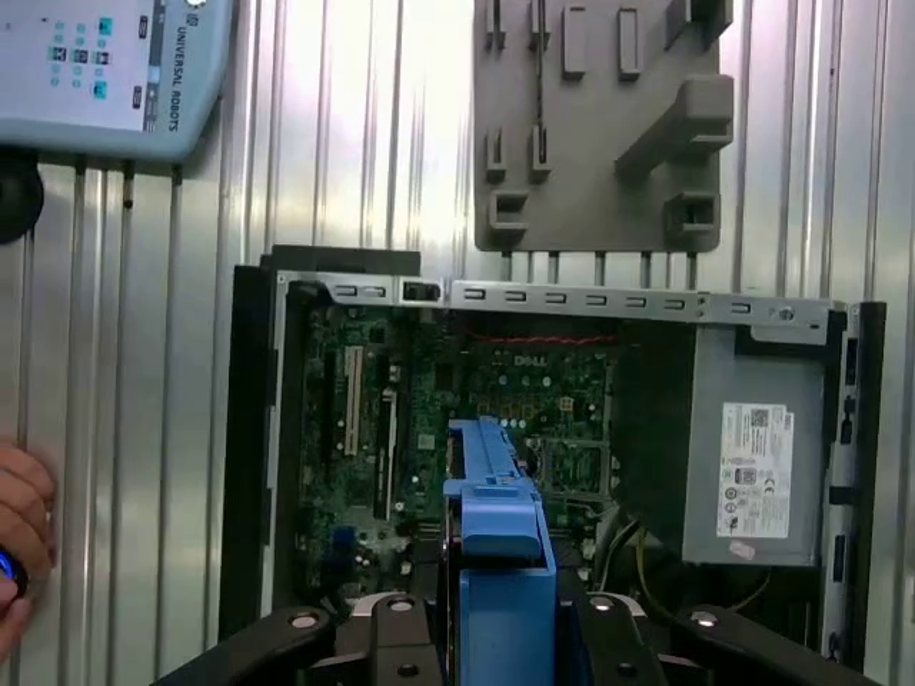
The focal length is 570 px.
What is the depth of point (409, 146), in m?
0.479
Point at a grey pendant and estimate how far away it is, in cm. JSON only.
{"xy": [116, 65], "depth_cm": 44.1}
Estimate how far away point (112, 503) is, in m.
0.473
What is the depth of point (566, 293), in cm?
30.8
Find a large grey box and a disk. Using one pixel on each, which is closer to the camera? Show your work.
Large grey box: at (751, 458), depth ≈ 32.7 cm
Disk: at (501, 573), depth ≈ 12.8 cm
Compare the depths: 12.8 < 32.7
Closer: disk
